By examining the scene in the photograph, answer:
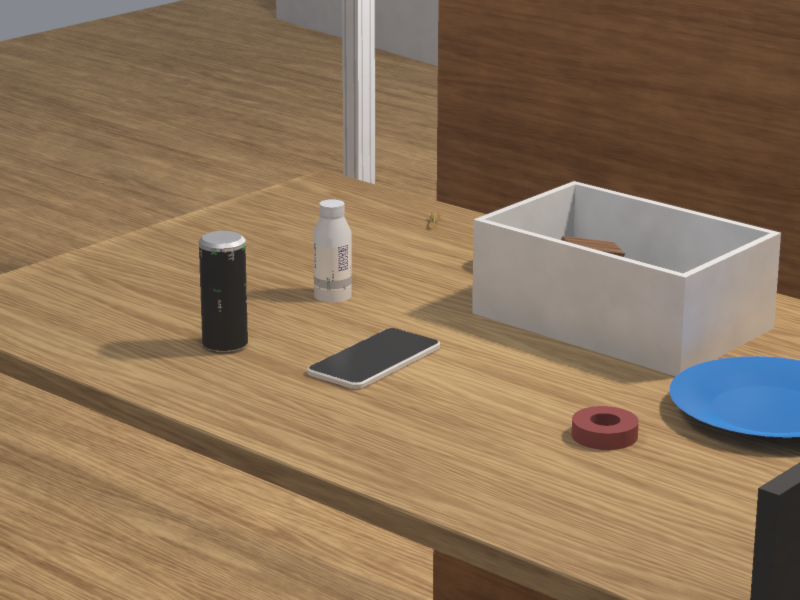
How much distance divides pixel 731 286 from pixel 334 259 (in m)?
0.485

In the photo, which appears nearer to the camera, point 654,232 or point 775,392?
point 775,392

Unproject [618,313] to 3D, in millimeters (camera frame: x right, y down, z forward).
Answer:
(249, 15, 2341)

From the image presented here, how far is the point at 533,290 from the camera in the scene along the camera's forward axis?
2417 millimetres

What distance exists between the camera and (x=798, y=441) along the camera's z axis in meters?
2.150

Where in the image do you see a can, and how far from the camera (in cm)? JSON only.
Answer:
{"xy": [223, 291], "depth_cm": 233.9}

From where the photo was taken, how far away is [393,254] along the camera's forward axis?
2.689 metres

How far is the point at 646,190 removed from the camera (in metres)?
2.998

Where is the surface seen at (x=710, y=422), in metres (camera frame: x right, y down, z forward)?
(0.324, 0.128, 2.148)

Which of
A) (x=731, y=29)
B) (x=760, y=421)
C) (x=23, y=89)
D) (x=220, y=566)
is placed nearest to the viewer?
(x=760, y=421)

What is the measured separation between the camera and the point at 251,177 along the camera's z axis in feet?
19.164

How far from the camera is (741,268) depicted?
7.727 feet

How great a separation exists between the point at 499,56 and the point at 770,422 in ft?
3.547

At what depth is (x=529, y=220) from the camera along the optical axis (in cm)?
252.1

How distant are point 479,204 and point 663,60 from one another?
43.7 cm

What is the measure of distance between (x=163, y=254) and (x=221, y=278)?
370mm

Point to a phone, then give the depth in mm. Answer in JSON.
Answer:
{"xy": [373, 358], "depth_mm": 2337}

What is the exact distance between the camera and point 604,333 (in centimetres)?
236.3

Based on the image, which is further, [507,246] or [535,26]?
[535,26]
